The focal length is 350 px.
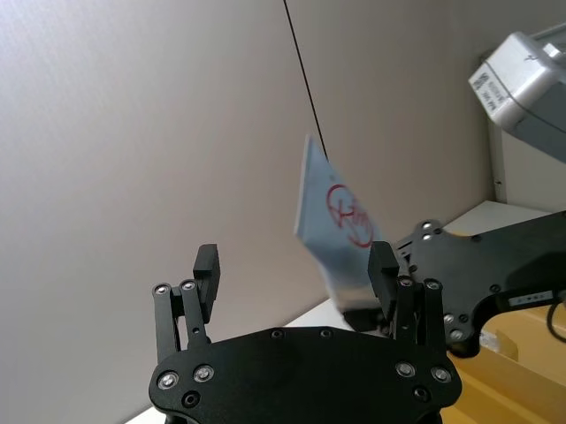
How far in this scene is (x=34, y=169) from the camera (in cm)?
43.1

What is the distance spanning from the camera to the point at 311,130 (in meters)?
0.602

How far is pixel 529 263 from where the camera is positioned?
0.178m

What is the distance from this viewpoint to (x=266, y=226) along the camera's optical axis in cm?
60.8

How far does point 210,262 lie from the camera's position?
165 mm

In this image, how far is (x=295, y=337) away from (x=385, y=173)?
631 mm

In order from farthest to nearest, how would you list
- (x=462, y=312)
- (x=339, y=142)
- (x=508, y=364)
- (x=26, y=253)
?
(x=339, y=142) → (x=26, y=253) → (x=508, y=364) → (x=462, y=312)

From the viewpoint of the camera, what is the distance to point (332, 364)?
109 mm

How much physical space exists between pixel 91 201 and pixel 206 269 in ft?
1.258

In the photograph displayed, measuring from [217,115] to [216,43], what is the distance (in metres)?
0.100

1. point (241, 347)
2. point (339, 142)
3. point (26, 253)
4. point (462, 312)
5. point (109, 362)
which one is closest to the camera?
point (241, 347)

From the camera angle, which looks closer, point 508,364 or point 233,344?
point 233,344

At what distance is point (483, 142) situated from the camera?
82.1 centimetres

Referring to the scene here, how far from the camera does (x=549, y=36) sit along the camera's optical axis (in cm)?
62.2

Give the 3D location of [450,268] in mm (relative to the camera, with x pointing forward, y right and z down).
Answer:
(193, 94, 31)

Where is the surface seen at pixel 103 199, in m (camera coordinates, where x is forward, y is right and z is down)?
(0.476, -0.246, -0.019)

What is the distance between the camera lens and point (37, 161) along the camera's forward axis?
431mm

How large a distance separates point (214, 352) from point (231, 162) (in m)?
0.456

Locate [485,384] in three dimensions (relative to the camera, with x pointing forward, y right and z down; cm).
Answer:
(38.9, 22.9, 19.4)

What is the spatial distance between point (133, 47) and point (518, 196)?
2.768 ft

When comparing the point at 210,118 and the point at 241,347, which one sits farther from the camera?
the point at 210,118

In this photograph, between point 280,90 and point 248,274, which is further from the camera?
point 248,274

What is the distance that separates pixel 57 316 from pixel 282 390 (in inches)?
19.40
